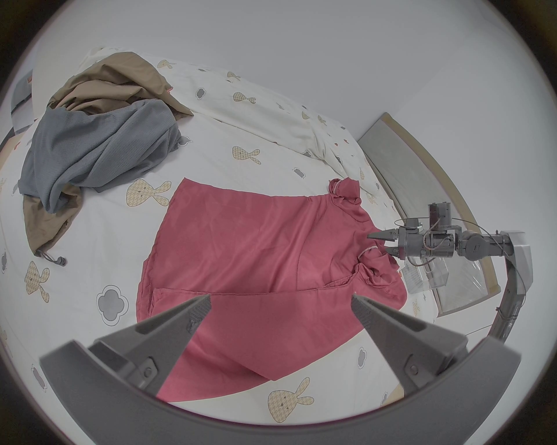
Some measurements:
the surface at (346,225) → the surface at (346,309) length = 22.8 cm.
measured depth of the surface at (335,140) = 76.5 cm.
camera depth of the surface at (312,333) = 20.0 cm.
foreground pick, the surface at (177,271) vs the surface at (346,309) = The surface at (177,271).
